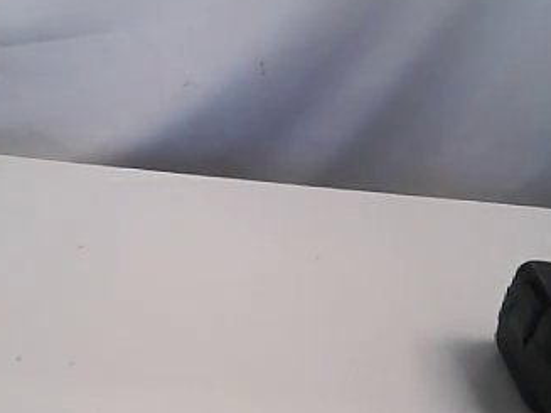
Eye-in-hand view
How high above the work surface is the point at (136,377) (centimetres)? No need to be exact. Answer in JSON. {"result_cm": 0}
